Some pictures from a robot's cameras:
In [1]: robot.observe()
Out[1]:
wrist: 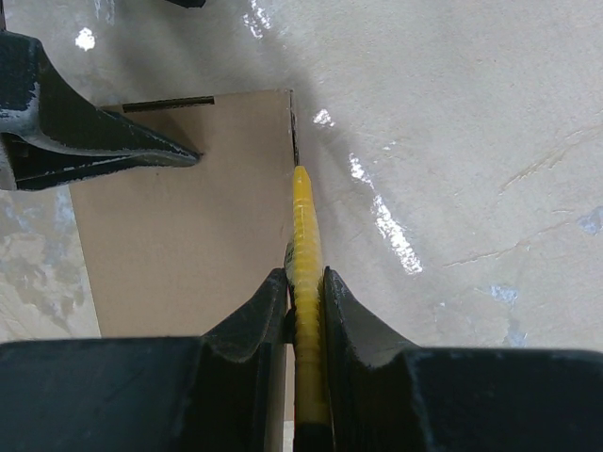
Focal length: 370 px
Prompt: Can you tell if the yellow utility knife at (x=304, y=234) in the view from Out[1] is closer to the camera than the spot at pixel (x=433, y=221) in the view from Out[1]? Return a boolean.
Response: True

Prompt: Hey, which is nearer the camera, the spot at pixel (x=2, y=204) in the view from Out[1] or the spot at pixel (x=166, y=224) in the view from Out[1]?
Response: The spot at pixel (x=166, y=224) in the view from Out[1]

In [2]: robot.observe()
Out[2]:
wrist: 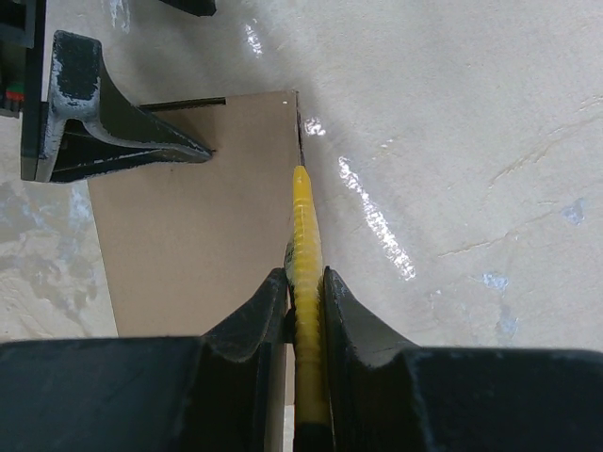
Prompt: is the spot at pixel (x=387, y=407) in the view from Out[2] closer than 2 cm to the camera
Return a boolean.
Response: False

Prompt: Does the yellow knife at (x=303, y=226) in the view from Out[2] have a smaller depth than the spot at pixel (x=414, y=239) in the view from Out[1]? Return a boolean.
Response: True

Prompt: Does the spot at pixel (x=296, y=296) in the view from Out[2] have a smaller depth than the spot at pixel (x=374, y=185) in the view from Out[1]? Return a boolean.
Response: True

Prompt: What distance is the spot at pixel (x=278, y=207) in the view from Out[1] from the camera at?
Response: 20.4 cm

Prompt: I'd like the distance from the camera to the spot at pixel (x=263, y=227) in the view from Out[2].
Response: 22.3 cm

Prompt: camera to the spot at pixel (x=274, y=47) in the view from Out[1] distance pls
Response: 21.7 cm

